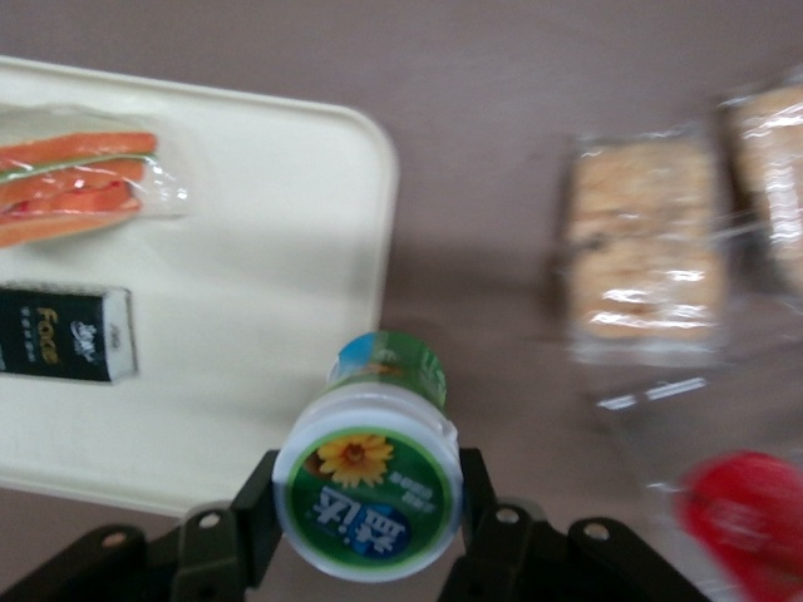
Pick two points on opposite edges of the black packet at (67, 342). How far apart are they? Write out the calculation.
True span ≈ 5.2 cm
Edge pixels: (66, 377), (70, 289)
Apparent span = √((70 - 66)² + (377 - 289)²) = 88 px
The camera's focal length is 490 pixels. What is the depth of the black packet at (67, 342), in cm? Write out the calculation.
Depth = focal length · true span / apparent span = 490 · 5.2 / 88 = 29.0 cm
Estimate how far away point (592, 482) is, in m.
0.30
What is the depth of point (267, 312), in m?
0.29
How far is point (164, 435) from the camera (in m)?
0.32
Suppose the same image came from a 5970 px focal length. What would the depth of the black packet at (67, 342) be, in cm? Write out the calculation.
Depth = focal length · true span / apparent span = 5970 · 5.2 / 88 = 352.8 cm
